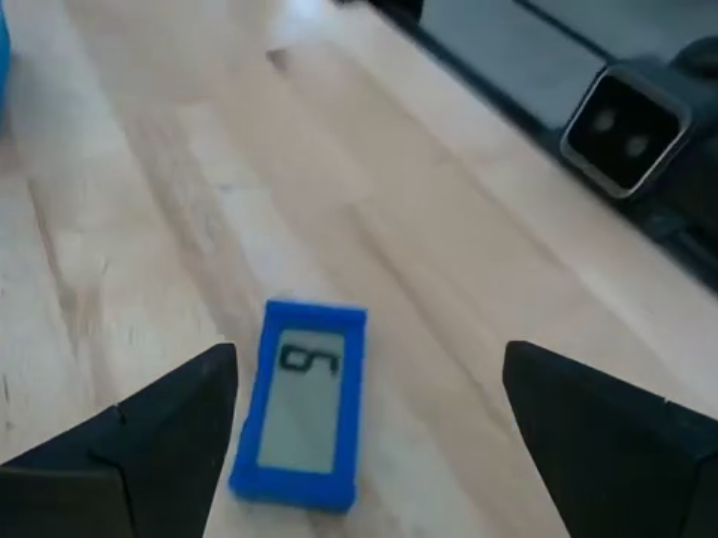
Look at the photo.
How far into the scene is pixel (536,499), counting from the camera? The camera is 5.9 in from pixel (536,499).
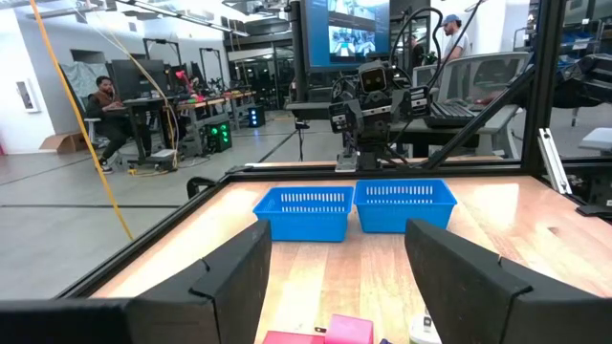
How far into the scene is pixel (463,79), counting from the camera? The camera is 59.6 in from pixel (463,79).
